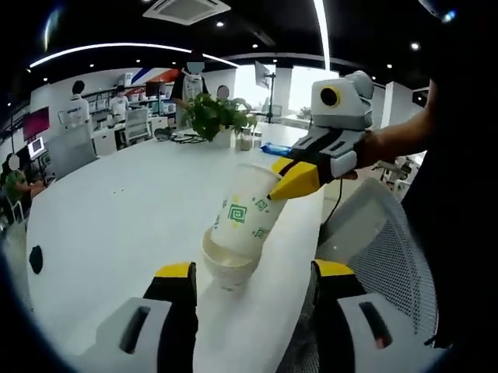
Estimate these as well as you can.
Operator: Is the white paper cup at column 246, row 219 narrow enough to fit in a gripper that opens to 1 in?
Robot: No
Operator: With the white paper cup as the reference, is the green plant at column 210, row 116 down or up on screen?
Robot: Up
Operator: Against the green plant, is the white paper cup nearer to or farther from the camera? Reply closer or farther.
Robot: Closer
